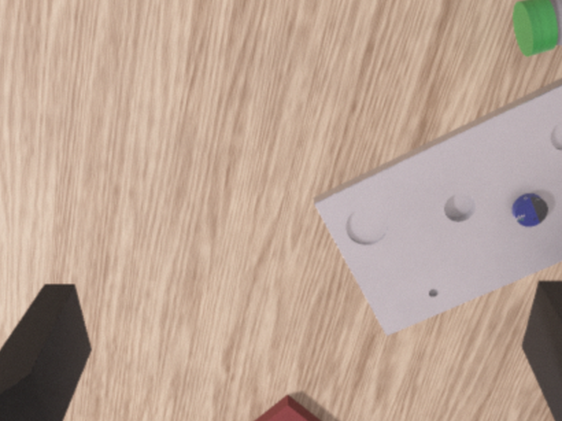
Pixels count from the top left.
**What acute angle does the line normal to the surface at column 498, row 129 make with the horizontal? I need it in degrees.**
90

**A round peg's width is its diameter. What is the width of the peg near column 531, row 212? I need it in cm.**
2

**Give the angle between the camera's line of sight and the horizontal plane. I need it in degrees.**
67

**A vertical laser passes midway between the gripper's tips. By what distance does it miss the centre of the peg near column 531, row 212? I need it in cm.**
16

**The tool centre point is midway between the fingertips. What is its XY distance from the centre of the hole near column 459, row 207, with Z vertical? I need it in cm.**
12

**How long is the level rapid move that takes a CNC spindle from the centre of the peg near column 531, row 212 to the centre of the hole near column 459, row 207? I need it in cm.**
4

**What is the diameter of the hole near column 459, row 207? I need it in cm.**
2

